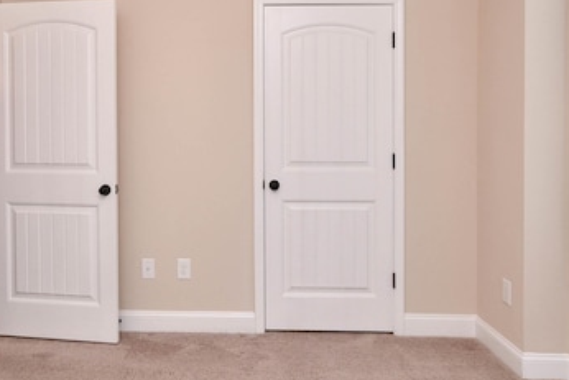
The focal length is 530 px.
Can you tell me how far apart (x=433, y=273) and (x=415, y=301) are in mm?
208

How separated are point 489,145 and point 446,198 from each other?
0.42m

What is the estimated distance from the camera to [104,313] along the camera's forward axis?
10.5 ft

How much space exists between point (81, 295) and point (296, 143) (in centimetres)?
158

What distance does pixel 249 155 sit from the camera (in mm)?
3310

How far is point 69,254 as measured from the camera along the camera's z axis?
10.5 ft

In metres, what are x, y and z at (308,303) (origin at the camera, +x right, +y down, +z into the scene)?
(0.15, 0.71, 3.37)

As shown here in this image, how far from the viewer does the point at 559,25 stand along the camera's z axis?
2655mm

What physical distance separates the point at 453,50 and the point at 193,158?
1.74 meters

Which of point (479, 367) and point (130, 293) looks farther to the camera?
point (130, 293)

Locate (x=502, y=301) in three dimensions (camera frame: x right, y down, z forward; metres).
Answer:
(1.23, 0.62, 2.99)

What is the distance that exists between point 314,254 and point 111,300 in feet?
4.10

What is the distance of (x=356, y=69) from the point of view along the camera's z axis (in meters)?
3.24

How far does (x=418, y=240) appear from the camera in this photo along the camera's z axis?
3314 mm

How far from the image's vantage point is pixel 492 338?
3.08m

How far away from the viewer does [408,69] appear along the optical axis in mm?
3222

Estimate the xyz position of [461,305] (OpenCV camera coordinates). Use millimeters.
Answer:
(1103, 713, 3326)

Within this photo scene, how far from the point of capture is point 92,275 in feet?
10.4

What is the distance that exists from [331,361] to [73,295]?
1574 mm
